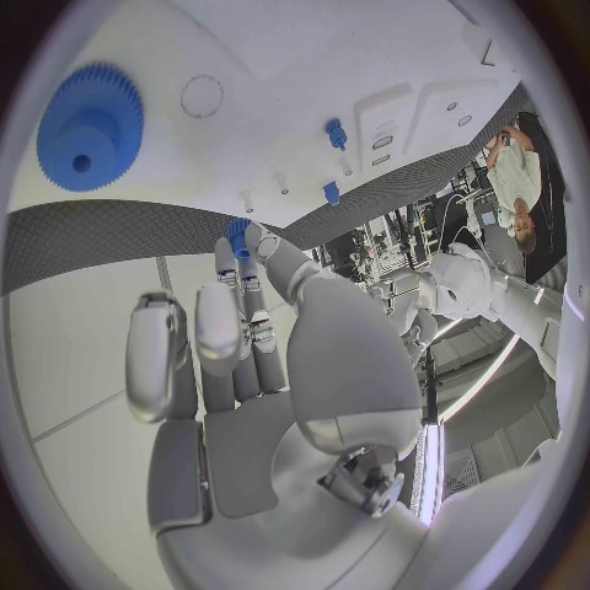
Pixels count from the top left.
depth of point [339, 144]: 4.6 inches
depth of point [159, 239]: 6.7 inches
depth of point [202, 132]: 3.2 inches
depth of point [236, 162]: 4.8 inches
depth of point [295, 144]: 5.0 inches
